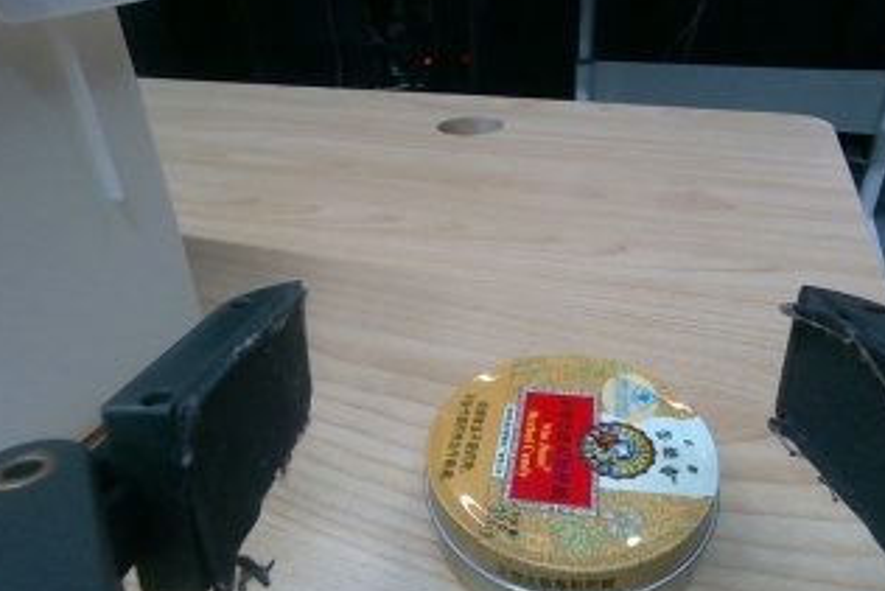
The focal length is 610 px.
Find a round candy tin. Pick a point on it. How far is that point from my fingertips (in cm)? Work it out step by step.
Where the fingertips would meet: pixel (531, 326), depth ≈ 11.2 cm
Round candy tin: pixel (572, 466), depth ≈ 14.3 cm
Ahead = object depth - fingertip depth = 14.3 - 11.2 = 3.1 cm
Right of the fingertips ≈ 1.2 cm
Down from the fingertips ≈ 3.5 cm
Total distance = sqrt(ahead^2 + right^2 + down^2) = sqrt(3.1^2 + 1.2^2 + 3.5^2) = 4.8 cm
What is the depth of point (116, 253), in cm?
19.0
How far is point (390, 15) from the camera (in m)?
1.803
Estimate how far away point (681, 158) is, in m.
0.388
